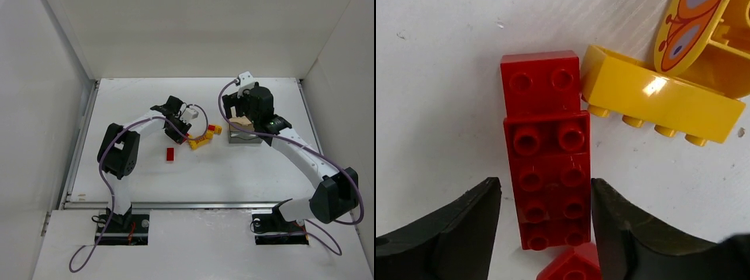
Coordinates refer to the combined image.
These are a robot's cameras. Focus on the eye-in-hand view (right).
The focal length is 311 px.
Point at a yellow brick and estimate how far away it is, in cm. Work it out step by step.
Location: (660, 107)
Opposite edges: (582, 75), (733, 127)
Apparent span = sqrt((733 - 582)^2 + (127 - 75)^2) = 160 px
Physical span: about 6.7 cm
Depth = focal length * physical span / apparent span = 311 * 6.7 / 160 = 13.0 cm
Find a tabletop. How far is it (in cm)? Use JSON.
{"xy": [395, 75], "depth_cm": 13.6}
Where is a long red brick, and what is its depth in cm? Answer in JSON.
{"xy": [548, 171], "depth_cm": 12.7}
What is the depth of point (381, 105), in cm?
14.1
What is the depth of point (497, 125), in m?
0.15
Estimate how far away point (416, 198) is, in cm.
16.4
